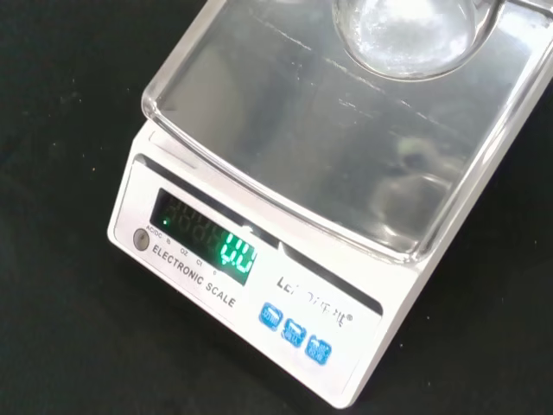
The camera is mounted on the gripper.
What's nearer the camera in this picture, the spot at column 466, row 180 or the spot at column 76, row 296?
Of the spot at column 466, row 180 and the spot at column 76, row 296, the shallower in depth is the spot at column 466, row 180.
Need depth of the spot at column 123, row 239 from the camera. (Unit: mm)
The spot at column 123, row 239 is at a depth of 344 mm.
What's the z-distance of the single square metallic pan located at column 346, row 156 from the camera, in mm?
Measured from the camera, the single square metallic pan located at column 346, row 156 is 271 mm away.
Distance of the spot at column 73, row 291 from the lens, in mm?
The camera is separated from the spot at column 73, row 291 by 372 mm.
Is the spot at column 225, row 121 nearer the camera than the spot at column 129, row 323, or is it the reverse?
For the spot at column 225, row 121 versus the spot at column 129, row 323, closer to the camera is the spot at column 225, row 121.
